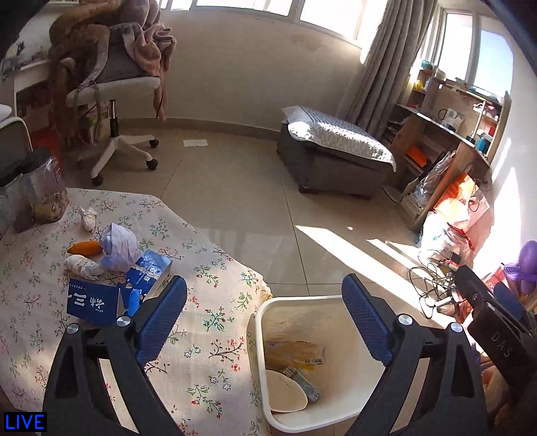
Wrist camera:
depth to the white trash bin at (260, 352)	24.6 centimeters
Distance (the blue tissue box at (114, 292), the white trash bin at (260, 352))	21.1 centimeters
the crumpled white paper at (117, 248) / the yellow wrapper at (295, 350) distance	42.7 centimeters
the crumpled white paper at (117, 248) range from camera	25.0 centimeters
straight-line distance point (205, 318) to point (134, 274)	13.1 centimeters
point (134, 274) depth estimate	26.7 centimeters
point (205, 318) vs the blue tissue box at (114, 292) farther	Point (205, 318)
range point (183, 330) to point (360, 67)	171.7 centimeters
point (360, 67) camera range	106.8 centimeters
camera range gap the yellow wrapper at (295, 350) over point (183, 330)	17.9 centimeters
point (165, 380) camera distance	17.8 centimeters
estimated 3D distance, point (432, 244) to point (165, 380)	130.5 centimeters
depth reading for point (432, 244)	89.3 centimeters
